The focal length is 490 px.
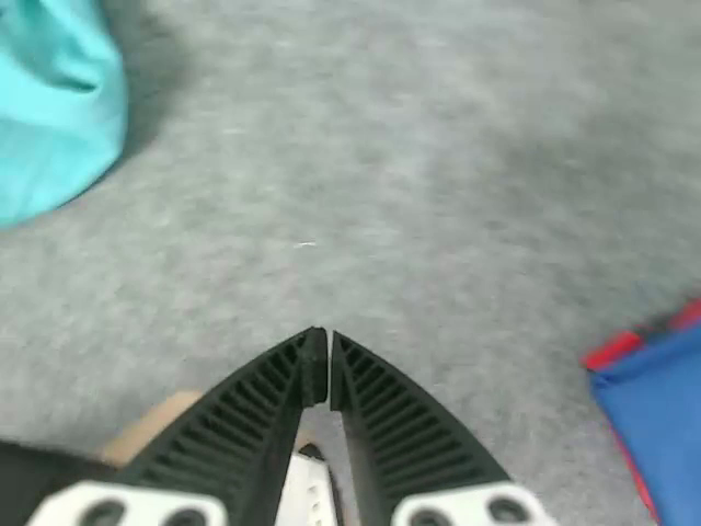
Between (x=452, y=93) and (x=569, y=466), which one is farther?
(x=569, y=466)

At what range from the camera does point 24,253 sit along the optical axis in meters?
0.227

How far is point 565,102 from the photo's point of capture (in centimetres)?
21.6

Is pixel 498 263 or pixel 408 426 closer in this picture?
pixel 408 426

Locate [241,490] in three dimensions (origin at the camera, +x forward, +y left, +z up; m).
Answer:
(0.080, 0.019, -0.037)

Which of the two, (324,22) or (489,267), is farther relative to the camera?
(489,267)

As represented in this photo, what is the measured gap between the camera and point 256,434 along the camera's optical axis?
0.308 feet

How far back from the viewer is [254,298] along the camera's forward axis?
23.8cm

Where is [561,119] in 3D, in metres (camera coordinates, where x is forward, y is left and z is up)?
(0.218, -0.088, 0.063)

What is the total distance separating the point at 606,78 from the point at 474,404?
16.6 centimetres

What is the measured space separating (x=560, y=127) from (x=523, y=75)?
1.12 inches

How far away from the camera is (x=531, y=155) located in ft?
0.727

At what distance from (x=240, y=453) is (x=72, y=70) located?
18.7cm

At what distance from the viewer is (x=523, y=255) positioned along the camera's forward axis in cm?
23.5

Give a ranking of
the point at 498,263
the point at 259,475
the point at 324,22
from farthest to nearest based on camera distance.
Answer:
1. the point at 498,263
2. the point at 324,22
3. the point at 259,475

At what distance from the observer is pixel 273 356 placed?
0.119 metres

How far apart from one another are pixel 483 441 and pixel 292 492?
104 millimetres

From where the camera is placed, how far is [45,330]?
239 mm

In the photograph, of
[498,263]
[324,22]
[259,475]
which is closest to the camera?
[259,475]

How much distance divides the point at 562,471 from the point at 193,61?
27.6cm

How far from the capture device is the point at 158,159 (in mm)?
217

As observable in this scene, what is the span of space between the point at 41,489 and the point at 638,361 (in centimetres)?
29.1

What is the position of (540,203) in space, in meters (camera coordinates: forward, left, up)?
(0.228, -0.083, 0.028)
